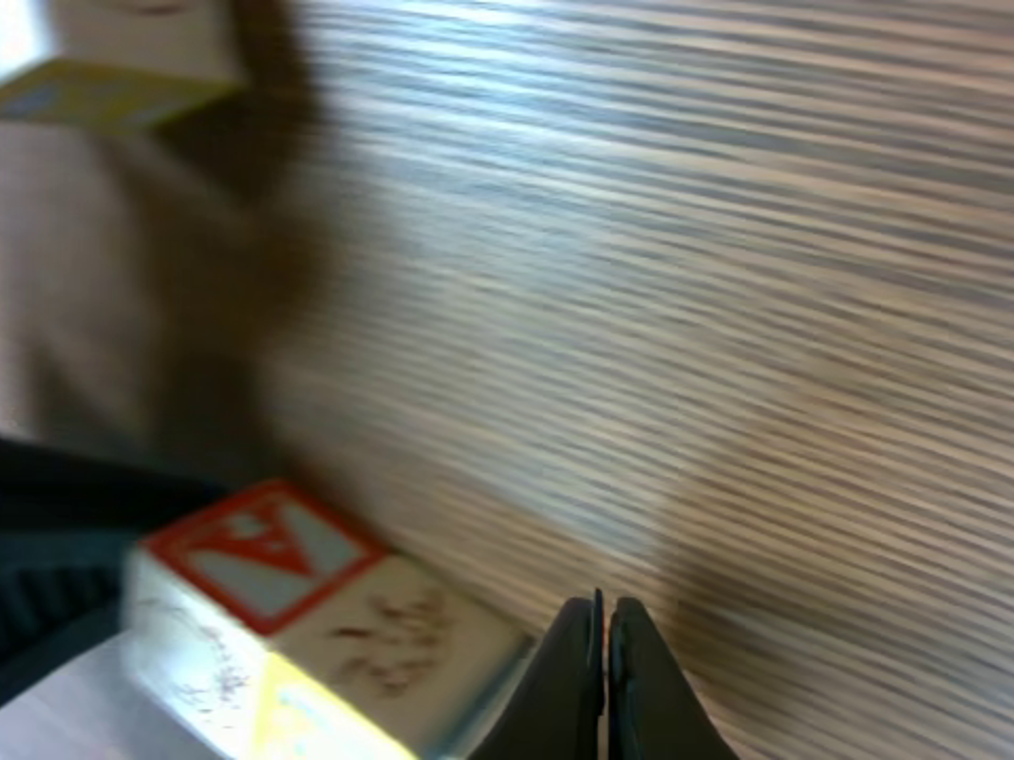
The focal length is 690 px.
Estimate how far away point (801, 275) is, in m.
0.085
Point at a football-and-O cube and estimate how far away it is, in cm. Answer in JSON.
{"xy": [311, 651], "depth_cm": 10.3}
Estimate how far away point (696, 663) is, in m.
0.108
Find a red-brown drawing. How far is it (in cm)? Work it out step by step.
Position in the image: (402, 644)
Edges: (352, 650), (451, 639)
Span in pixels = √((451 − 352)² + (650 − 639)²) = 100 px
Real span ≈ 1.5 cm
Distance from the camera = focal length × real span / span in pixels = 690 × 1.5 / 100 = 10.3 cm
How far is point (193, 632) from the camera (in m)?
0.108
